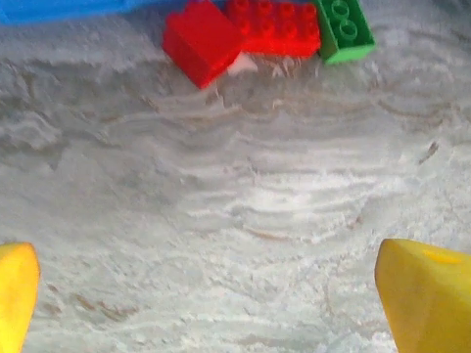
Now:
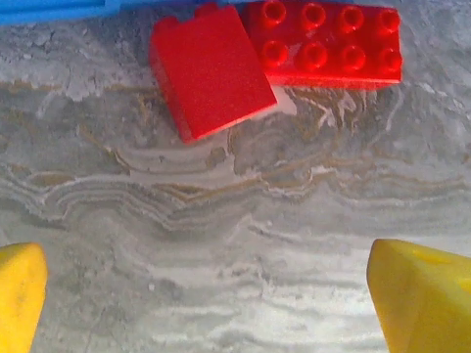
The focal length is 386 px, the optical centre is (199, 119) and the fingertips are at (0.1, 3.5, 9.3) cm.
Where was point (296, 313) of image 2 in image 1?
[278, 191]
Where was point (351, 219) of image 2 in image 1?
[303, 131]
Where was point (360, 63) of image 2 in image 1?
[294, 33]
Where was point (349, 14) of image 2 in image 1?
[285, 5]
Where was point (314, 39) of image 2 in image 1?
[266, 19]
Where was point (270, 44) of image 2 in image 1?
[240, 20]
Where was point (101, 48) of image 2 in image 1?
[130, 39]
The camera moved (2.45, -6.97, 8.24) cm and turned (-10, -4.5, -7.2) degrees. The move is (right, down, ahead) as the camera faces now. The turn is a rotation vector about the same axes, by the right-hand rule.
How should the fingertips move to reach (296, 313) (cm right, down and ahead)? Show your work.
Match in image 1: (278, 191)
Lens distortion: small
With the camera's turn undone = (278, 191) rotated by (10, 4.5, 7.2) degrees = (303, 135)
Shift in y = 135 − 313 = -178 px
Pixels from centre = 135 − 119 = 16 px
Depth = (focal length × move down − pixels from centre × move ahead) / shift = (386 × (-6.97) − 16 × 8.24) / (-178) = (-2690.42 − 131.84) / (-178) = -2822.26 / (-178) = 15.9 cm
Right of the camera = (x − centre x) × depth / focal length = (296 − 199) × 15.9 / 386 = 4.0 cm
Down from the camera = (y − centre y) × depth / focal length = (313 − 119) × 15.9 / 386 = 8.0 cm
From the fingertips = (right, down, depth) − fingertips = (4.0, 8.0, 15.9) − (0.1, 3.5, 9.3) = (3.9, 4.5, 6.6) cm
Would closing now pinch that exact spot? no
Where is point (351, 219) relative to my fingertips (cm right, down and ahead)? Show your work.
Match in image 1: (303, 131)
Lens distortion: small
With the camera's turn undone = (303, 131) rotated by (10, 4.5, 7.2) degrees = (339, 78)
Shift in y = 78 − 219 = -141 px
Pixels from centre = 78 − 119 = -41 px
Depth = (focal length × move down − pixels from centre × move ahead) / shift = (386 × (-6.97) − (-41) × 8.24) / (-141) = (-2690.42 − (-337.84)) / (-141) = -2352.58 / (-141) = 16.7 cm
Right of the camera = (x − centre x) × depth / focal length = (351 − 199) × 16.7 / 386 = 6.6 cm
Down from the camera = (y − centre y) × depth / focal length = (219 − 119) × 16.7 / 386 = 4.3 cm
From the fingertips = (right, down, depth) − fingertips = (6.6, 4.3, 16.7) − (0.1, 3.5, 9.3) = (6.5, 0.8, 7.4) cm
Would closing now pinch that exact spot? no
